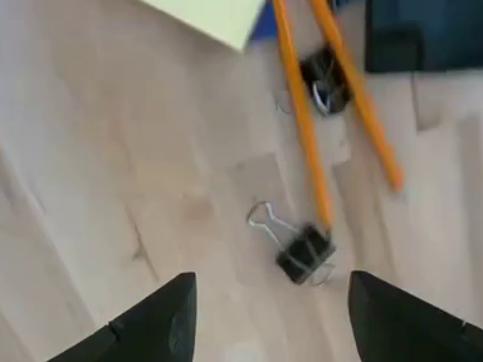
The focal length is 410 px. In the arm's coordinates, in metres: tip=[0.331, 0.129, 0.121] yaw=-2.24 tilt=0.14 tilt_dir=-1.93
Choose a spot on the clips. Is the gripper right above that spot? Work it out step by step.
Clips: at (305, 254)
Going straight down, the gripper lands at: (231, 185)
Gap right in the picture ≈ 0.047 m
Gap up in the picture ≈ -0.047 m
Picture right, in the arm's axes = (cos(yaw), sin(yaw)) = (cos(-2.24), sin(-2.24)) = (-0.620, -0.784)
Picture up, in the arm's axes = (-sin(yaw), cos(yaw)) = (0.784, -0.620)
Move = gap right × picture right + gap up × picture up = 0.047 × (-0.620, -0.784) + (-0.047) × (0.784, -0.620) = (-0.066, -0.008) m
New position = tip + move = (0.331, 0.129) + (-0.066, -0.008) = (0.265, 0.121) m
Length of the move = √((-0.066)² + (-0.008)²) = 0.066 m
Lined up (within 0.02 m)? 0.066 ≥ 0.02, so no
